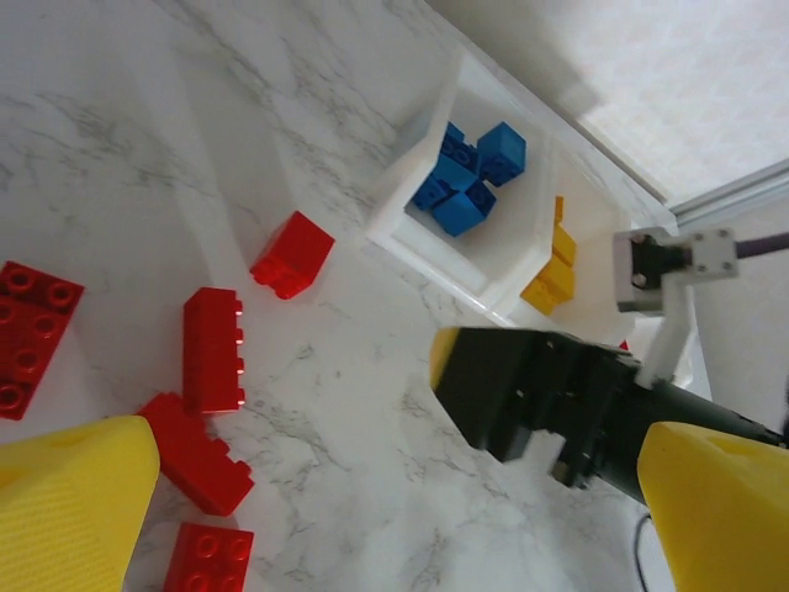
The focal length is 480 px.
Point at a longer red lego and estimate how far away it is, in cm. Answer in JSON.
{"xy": [195, 463], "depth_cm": 22.0}
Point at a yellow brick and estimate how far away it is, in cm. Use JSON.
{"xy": [565, 247], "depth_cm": 48.1}
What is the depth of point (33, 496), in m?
0.063
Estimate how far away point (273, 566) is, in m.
0.256
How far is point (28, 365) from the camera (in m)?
0.201
